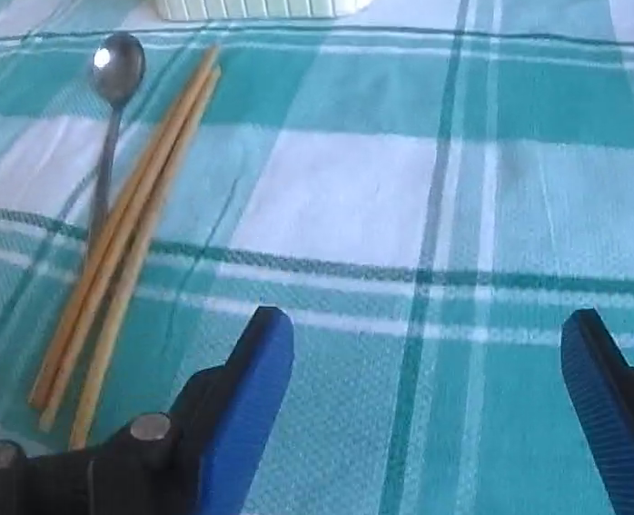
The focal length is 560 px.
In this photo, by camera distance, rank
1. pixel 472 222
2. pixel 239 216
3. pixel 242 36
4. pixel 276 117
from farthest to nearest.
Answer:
pixel 242 36, pixel 276 117, pixel 239 216, pixel 472 222

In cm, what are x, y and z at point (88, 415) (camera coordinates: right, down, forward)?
(-8.4, 5.9, 18.5)

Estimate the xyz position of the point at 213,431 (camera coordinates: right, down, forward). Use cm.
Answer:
(-1.6, 2.7, 8.2)

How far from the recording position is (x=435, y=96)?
0.881 ft

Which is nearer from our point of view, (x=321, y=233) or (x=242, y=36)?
(x=321, y=233)

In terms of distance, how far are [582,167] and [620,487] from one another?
0.595 feet

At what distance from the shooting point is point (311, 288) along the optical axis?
20.9 cm

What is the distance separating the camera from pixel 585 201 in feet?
0.692

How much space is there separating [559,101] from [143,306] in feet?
0.708

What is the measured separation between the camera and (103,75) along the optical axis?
0.302 meters

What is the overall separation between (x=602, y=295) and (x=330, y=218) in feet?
0.365

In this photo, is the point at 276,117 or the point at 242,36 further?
the point at 242,36

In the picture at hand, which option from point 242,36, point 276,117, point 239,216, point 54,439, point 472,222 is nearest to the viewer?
point 54,439

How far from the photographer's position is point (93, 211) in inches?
9.91

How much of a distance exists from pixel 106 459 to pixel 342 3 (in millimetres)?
315

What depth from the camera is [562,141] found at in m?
0.234

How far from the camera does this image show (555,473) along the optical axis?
150 mm

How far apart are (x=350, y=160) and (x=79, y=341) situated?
14.1 centimetres

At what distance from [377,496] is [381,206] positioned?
118mm

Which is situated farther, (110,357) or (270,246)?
(270,246)

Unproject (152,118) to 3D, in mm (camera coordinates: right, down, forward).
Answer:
(-92, -72, 290)

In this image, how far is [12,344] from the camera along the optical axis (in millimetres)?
209

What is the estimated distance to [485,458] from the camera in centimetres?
15.8
